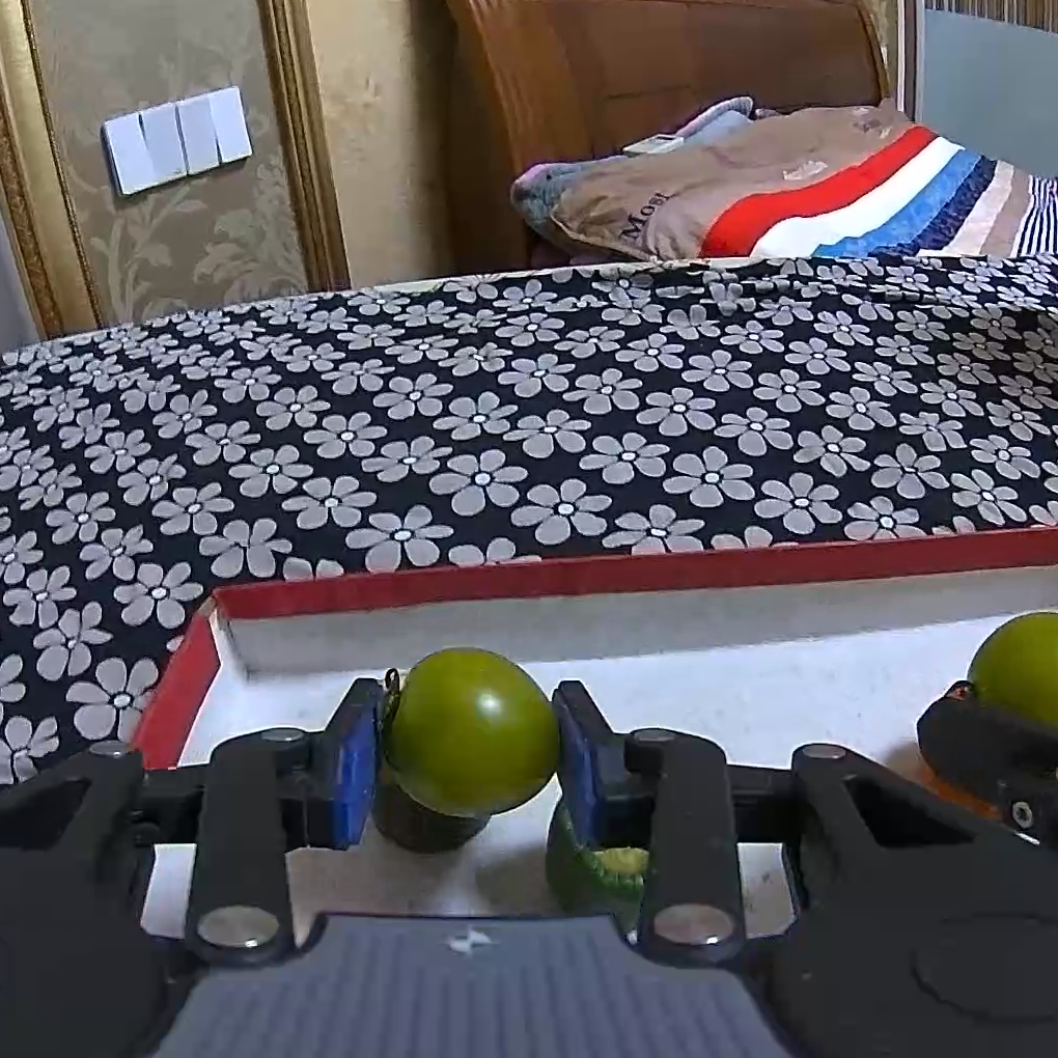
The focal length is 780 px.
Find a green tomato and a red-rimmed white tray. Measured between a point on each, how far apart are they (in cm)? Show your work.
Green tomato: at (472, 731), depth ≈ 12.8 cm
Red-rimmed white tray: at (766, 652), depth ≈ 22.0 cm
Gap across the image ≈ 8.9 cm
Depth gap = 22.0 - 12.8 = 9.2 cm
Straight-line distance = sqrt(gap across the image^2 + depth gap^2) = sqrt(8.9^2 + 9.2^2) = 12.8 cm
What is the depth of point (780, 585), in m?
0.213
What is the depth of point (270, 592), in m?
0.214
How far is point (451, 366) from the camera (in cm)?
39.4
